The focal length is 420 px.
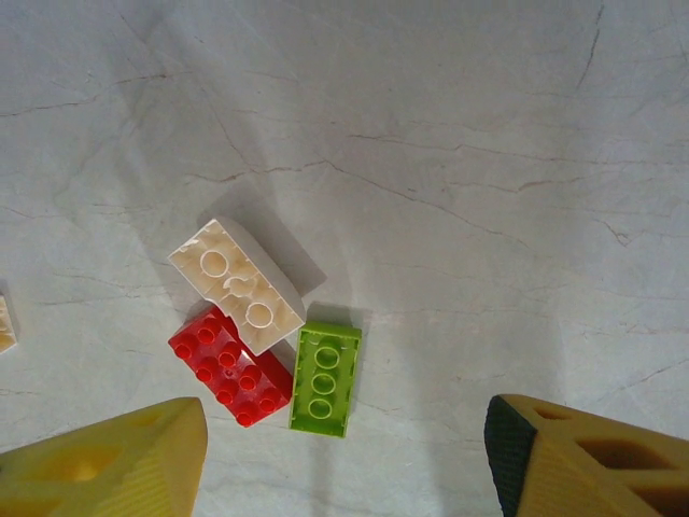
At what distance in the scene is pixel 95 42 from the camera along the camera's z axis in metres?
0.189

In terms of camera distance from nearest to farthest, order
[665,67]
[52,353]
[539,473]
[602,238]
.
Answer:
[539,473] → [665,67] → [602,238] → [52,353]

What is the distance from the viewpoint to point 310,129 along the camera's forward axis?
0.193 meters

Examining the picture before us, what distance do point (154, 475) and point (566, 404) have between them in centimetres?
22.6

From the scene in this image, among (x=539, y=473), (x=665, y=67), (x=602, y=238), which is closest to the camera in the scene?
(x=539, y=473)

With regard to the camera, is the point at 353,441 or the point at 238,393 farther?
the point at 353,441

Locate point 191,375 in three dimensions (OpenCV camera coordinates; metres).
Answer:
(-0.085, 0.067, 0.243)

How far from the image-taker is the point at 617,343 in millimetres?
214

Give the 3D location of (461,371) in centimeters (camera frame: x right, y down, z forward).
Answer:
(6.6, 6.0, 22.7)

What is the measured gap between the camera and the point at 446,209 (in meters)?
0.200

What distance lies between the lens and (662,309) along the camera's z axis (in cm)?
20.6

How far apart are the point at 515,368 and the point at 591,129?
12.3 cm

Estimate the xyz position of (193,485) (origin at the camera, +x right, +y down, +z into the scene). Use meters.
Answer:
(-0.030, 0.047, 0.087)

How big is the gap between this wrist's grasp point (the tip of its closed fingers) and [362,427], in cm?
16.4

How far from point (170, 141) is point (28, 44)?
0.246ft

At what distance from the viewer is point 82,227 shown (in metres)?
0.219

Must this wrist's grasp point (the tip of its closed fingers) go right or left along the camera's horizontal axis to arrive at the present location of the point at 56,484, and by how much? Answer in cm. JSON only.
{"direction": "left", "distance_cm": 4.1}

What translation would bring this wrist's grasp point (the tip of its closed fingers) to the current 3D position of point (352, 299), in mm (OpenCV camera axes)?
(5, -14, 126)

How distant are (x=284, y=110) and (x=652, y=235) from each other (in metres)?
0.180

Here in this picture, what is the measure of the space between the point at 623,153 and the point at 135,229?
0.771ft

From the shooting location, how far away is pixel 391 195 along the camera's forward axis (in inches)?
7.87

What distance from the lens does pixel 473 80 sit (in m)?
0.181

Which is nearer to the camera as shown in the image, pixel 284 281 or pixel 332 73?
pixel 332 73

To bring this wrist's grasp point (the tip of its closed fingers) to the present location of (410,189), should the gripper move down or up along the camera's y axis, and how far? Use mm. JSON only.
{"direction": "up", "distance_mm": 68}

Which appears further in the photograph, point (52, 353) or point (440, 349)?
point (52, 353)

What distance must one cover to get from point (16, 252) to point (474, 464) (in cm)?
28.3

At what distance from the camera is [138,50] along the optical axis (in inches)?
7.42
